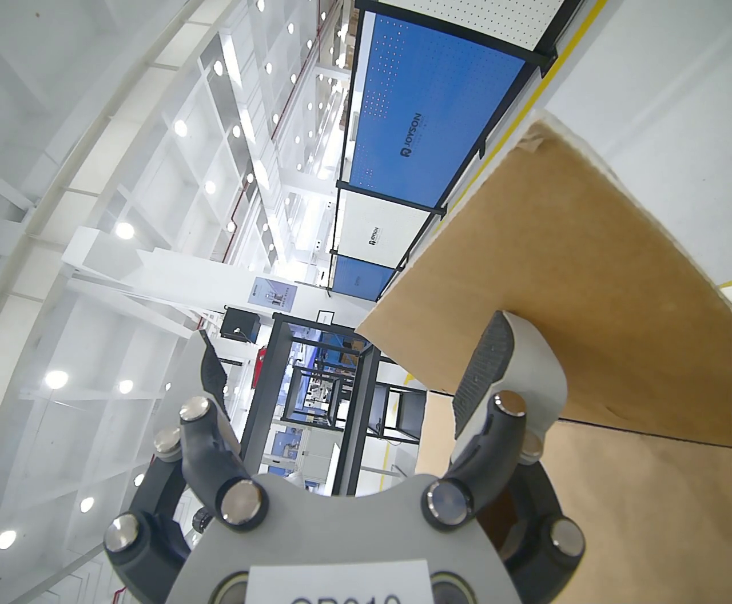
Q1. Which is further into the scene, the surface at (448, 96) or the surface at (593, 129)? Format: JSON
A1. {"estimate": "surface at (448, 96)"}

Q2. So how far is the surface at (593, 129) from the surface at (400, 235) (feet)? Format: JSON
A2. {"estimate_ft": 7.4}

Q3. Distance between the surface at (457, 165) and the surface at (448, 96) please
Report lengths in feet. Format: JSON
A3. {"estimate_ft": 2.0}

Q4. The surface at (376, 112) closer than 20 feet to the lens? Format: JSON
A4. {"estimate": true}

Q5. Tell me if the surface at (457, 165) is nearer to the camera than 5 feet. Format: JSON
A5. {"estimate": false}

Q6. Is the camera closer to the surface at (587, 131) than to the surface at (370, 71)? Format: JSON
A6. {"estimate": true}

Q7. Range to the surface at (400, 235) (feet)? Format: JSON
A7. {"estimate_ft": 10.7}

